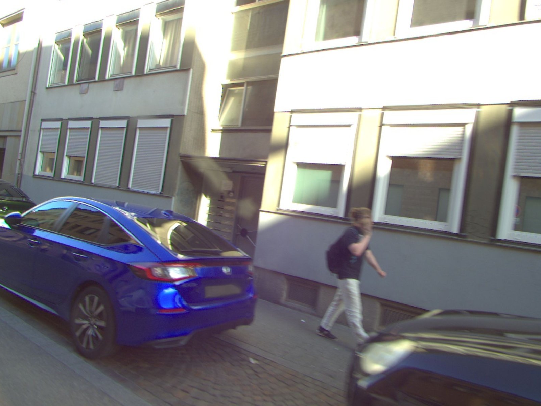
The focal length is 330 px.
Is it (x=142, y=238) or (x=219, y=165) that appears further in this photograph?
(x=219, y=165)

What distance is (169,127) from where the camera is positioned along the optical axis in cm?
758

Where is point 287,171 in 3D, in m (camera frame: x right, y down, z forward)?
(0.31, -0.53, 5.82)

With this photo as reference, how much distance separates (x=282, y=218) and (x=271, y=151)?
5.16 feet

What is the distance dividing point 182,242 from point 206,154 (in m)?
4.60

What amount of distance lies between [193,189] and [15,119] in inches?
338

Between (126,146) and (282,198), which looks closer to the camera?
(282,198)

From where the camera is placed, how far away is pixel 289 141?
5775 mm

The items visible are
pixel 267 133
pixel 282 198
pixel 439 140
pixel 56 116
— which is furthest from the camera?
pixel 56 116

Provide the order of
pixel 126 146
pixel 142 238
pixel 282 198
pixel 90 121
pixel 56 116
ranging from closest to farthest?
pixel 142 238
pixel 282 198
pixel 126 146
pixel 90 121
pixel 56 116

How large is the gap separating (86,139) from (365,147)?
7.88 meters

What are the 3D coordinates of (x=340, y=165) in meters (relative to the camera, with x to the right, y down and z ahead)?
(1.15, -0.60, 5.47)

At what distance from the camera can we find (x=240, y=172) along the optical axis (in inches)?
291

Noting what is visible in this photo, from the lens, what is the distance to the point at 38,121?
1096cm

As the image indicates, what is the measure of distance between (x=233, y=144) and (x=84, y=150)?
4721 mm

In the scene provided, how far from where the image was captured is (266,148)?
6.99 m

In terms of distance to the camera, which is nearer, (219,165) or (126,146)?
(219,165)

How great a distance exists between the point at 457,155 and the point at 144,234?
401 cm

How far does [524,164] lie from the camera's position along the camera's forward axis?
3.98 metres

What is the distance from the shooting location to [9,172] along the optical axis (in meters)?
11.9

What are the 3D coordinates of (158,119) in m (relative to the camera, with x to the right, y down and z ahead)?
(-2.54, -1.81, 7.78)

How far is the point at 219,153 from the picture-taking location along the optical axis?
7.69 metres

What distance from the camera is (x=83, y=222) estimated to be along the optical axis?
4068 millimetres
